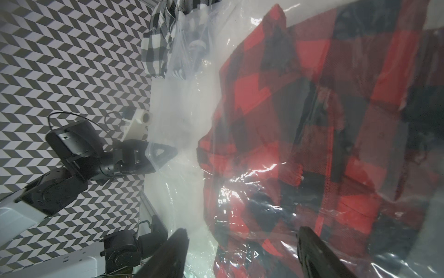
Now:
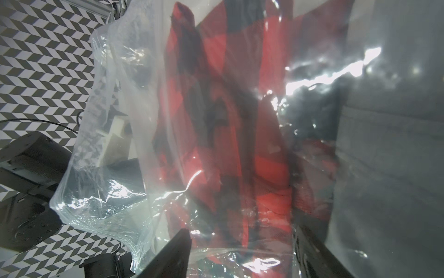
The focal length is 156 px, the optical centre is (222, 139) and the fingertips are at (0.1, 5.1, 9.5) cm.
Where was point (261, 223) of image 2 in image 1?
[339, 222]
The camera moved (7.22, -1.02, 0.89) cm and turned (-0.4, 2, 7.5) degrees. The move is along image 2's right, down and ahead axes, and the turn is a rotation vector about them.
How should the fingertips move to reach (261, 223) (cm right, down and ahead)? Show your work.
Match in image 1: (339, 222)
Lens distortion: small
With the camera's turn undone = (339, 222) rotated by (0.4, -2, -7.5) degrees = (340, 203)
Disparity in x = 340 - 261 = 79 px
Pixels from centre = 340 - 222 = 118 px
Depth = (focal length * move right - pixels from centre * move ahead) / disparity = (156 * 7.22 - 118 * 0.89) / 79 = (1126.32 - 105.02) / 79 = 1021.3 / 79 = 12.9 cm
Right of the camera ~ 3.2 cm
Down from the camera ~ 6.5 cm
Offset = (right, down, depth) - fingertips = (3.2, 6.5, 12.9) - (0.1, 5.1, 9.5) = (3.1, 1.4, 3.4) cm
Between the fingers? no
